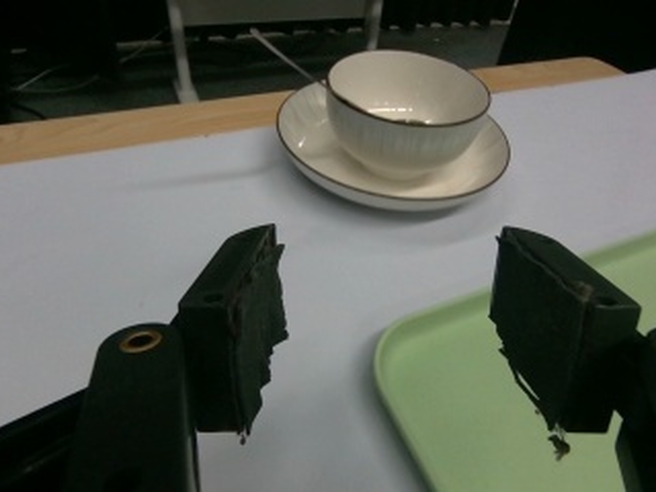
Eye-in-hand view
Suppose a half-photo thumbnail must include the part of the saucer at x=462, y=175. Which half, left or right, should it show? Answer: right
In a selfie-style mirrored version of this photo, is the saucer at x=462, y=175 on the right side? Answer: no
